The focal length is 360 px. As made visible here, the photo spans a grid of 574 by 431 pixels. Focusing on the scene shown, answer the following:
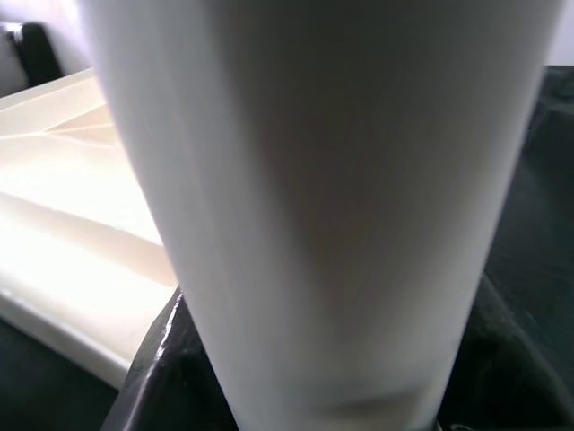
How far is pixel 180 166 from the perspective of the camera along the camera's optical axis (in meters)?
0.053

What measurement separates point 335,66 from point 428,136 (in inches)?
0.62

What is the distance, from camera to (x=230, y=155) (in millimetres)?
49

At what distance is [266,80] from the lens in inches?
1.73

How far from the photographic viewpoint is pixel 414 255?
0.054m

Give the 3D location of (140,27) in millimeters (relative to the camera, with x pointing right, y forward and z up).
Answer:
(-19, 46, 23)

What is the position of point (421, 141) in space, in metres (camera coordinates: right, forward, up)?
(0.018, 0.048, 0.009)

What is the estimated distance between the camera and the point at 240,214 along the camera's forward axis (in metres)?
0.053

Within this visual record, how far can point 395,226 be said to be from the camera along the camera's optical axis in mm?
52

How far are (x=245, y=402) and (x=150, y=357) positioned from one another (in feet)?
0.055

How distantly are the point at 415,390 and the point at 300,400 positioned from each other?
1.8 cm

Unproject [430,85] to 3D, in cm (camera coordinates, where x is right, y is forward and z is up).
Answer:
(1.8, 4.6, 1.6)

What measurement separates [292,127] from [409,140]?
0.016 m

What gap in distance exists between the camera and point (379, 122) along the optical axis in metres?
0.046

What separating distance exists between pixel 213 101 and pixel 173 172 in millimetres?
13

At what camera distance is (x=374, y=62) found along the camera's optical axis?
0.043 meters

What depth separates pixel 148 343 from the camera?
0.061m

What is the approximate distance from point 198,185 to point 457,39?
0.039 m
